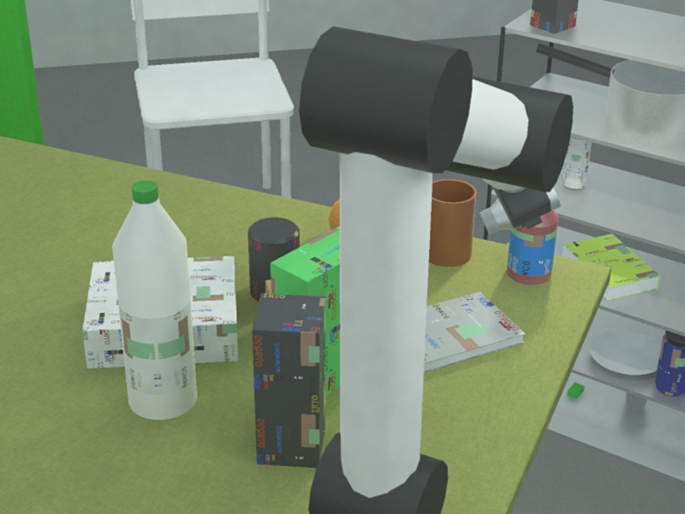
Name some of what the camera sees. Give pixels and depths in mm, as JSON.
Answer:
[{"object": "bottle", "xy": [533, 251], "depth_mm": 1756}, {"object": "box", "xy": [289, 379], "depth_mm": 1365}]

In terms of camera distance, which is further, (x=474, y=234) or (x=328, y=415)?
(x=474, y=234)

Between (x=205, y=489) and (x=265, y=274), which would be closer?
(x=205, y=489)

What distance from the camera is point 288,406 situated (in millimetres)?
1386

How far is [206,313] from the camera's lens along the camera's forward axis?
63.06 inches

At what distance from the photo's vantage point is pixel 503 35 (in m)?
2.523

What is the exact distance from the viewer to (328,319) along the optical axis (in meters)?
1.493

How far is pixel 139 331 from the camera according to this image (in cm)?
143.9

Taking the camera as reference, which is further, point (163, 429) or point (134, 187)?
point (163, 429)

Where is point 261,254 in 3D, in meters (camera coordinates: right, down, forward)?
(-0.115, -0.004, 1.685)

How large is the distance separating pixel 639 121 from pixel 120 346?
52.79 inches

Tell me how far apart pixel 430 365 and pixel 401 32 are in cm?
373.3

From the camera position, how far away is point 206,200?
199.8cm

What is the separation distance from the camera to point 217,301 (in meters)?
1.627

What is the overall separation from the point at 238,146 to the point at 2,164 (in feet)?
7.246

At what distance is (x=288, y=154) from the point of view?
139.29 inches

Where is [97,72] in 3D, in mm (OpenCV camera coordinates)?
(-1000, -752, 4854)

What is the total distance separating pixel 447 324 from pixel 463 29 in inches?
146.83
